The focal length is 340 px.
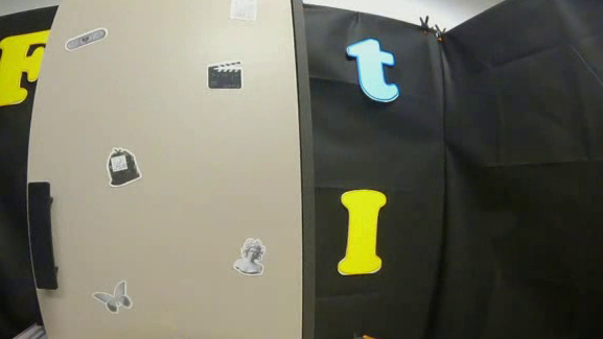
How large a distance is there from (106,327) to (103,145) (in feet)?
0.741

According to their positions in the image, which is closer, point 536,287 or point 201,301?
point 201,301

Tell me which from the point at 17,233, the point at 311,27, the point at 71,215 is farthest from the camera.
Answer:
the point at 311,27

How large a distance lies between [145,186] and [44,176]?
0.392 feet

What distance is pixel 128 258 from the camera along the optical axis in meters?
0.300

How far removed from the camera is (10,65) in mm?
662

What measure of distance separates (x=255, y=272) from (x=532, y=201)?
2.411ft

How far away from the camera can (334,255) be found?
912mm

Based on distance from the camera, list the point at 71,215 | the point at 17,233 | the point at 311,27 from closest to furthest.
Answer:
the point at 71,215 < the point at 17,233 < the point at 311,27

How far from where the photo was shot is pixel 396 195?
0.979m

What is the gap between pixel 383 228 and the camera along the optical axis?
3.140ft

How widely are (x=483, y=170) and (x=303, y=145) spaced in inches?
28.95

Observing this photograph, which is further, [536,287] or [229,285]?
[536,287]

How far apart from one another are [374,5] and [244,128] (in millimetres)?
1060

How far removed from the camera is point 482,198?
878 mm

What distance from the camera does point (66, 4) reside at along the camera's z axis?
0.304m

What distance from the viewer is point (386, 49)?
102.8 centimetres

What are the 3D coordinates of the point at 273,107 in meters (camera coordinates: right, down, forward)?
(-0.031, -0.079, 0.371)

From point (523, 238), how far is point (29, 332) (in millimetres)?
1102

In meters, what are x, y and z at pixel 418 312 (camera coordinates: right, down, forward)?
(0.401, 0.523, 0.972)

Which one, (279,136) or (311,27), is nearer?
(279,136)

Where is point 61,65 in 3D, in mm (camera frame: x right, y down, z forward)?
(-271, -146, 298)

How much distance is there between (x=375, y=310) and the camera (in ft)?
3.066
